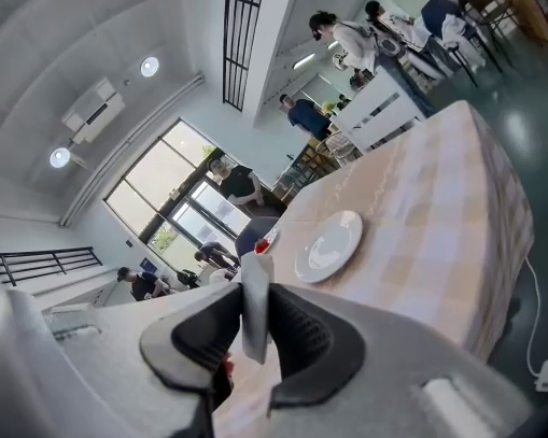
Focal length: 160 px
Say the depth of the thin white strip at column 255, row 301. Give it in feet.

0.3 ft

Estimate, in the real 3D scene, the distance from the point at column 209, row 135 to the point at column 289, row 71. Give it in feet.

9.5 ft

please estimate depth for the empty white plate
Give it in feet.

0.9 ft

